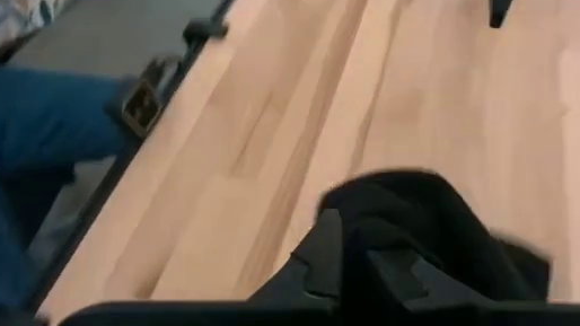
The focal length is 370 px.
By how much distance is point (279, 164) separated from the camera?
365 millimetres

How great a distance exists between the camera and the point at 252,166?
0.367 meters

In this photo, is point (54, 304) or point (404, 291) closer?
point (404, 291)

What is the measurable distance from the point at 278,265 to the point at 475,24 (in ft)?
1.212

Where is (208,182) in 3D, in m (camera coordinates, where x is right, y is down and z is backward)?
(-0.080, 0.019, -0.365)

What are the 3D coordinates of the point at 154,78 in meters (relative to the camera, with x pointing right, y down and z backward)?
(-0.151, -0.094, -0.414)

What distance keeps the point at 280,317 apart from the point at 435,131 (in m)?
0.361

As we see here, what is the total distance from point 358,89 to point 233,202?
183mm

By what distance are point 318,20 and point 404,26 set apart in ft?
0.357

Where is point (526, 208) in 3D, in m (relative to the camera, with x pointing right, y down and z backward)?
(0.209, 0.040, -0.307)

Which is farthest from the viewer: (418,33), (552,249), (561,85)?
(418,33)

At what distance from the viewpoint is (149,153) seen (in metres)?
0.392

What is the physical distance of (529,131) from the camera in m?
0.345

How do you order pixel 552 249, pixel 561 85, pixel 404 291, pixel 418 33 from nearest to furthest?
pixel 404 291 → pixel 552 249 → pixel 561 85 → pixel 418 33

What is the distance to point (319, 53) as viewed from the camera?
1.433 ft

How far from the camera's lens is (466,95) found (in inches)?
14.86

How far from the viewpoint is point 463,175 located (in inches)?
13.05

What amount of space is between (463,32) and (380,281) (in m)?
0.444

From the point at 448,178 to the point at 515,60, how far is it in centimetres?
17.9

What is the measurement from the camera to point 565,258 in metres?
0.281

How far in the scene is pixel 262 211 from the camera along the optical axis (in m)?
0.340

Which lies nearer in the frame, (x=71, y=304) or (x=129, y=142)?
(x=71, y=304)
